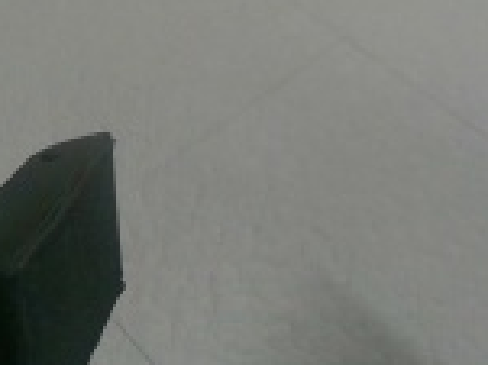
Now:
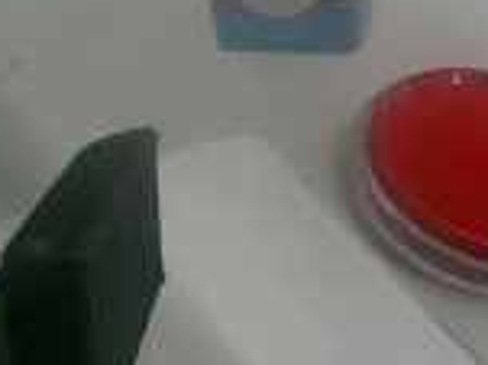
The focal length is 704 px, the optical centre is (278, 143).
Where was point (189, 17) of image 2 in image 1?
out of view
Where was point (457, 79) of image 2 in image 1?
out of view
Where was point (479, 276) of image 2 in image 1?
out of view
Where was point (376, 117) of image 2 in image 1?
out of view
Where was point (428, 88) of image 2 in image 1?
out of view
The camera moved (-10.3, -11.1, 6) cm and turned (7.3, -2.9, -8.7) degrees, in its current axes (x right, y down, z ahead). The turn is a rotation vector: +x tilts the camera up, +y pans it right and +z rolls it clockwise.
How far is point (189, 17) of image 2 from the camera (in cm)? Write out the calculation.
Same point in image 1: out of view, so can't triangulate
Estimated depth ≈ 25.3 cm
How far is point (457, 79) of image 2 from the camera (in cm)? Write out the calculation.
Same point in image 1: out of view, so can't triangulate
Estimated depth ≈ 22.2 cm
